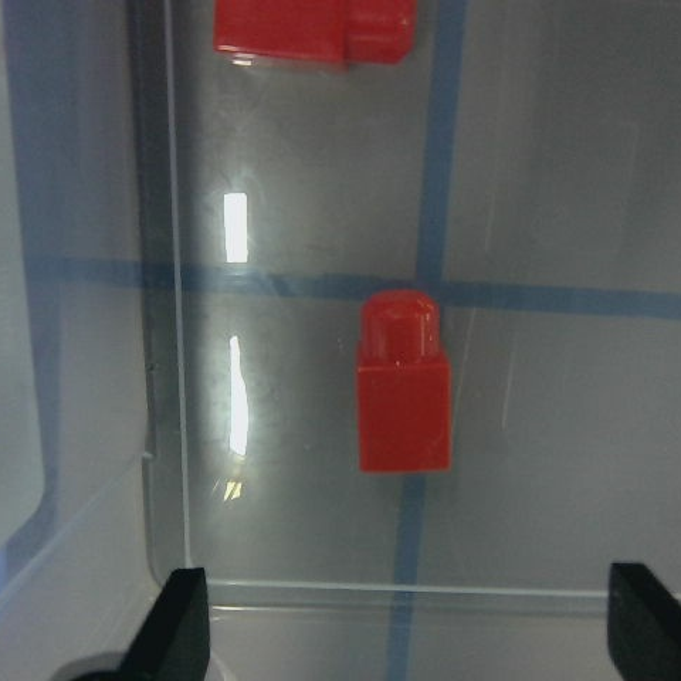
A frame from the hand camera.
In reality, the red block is 32 millimeters wide.
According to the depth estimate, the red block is 222 millimeters from the camera.
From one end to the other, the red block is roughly 64 millimeters.
